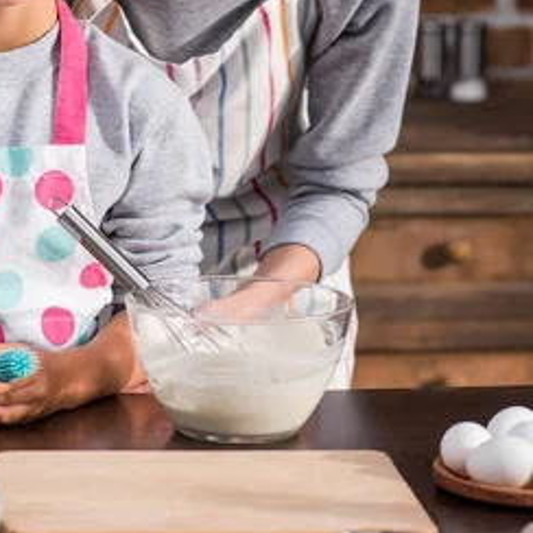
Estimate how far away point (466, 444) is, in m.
2.131
